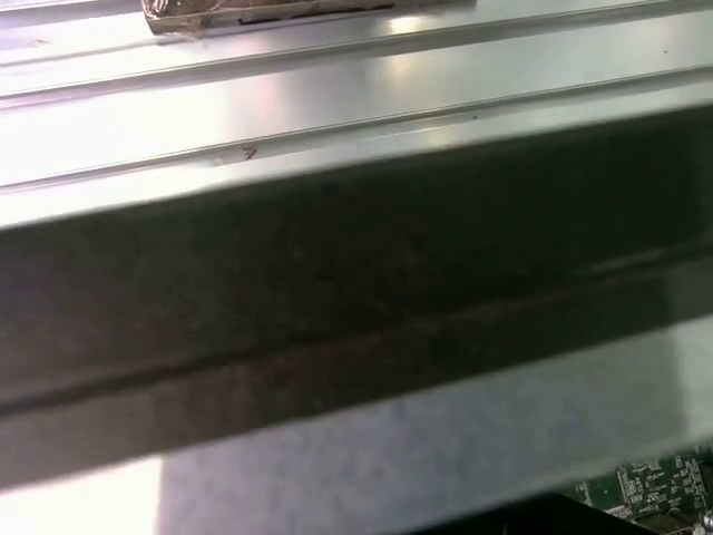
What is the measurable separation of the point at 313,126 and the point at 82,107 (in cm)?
10.2

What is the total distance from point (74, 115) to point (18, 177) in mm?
36

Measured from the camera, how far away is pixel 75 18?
196mm

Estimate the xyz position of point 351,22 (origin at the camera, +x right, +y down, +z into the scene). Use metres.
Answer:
(-0.002, -0.121, 0.211)

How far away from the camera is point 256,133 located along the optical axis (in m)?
0.204

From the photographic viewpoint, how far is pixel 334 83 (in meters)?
0.208

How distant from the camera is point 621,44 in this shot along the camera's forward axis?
0.744ft

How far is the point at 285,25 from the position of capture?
0.684 ft

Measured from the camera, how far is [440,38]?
214 millimetres

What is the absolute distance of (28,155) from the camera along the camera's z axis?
18.9cm

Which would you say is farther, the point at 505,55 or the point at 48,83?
the point at 505,55

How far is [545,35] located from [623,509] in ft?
0.726

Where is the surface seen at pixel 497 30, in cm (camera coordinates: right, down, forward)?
(7.1, -12.1, 21.7)

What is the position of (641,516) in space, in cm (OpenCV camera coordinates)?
(11.7, 9.9, 17.8)

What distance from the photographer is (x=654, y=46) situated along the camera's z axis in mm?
229

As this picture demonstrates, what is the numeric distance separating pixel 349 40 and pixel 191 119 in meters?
0.084

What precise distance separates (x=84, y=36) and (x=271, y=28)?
3.28 inches

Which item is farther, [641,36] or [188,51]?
[641,36]

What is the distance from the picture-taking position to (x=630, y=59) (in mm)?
227

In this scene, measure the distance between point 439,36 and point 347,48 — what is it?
46mm

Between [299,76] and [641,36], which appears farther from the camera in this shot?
[641,36]
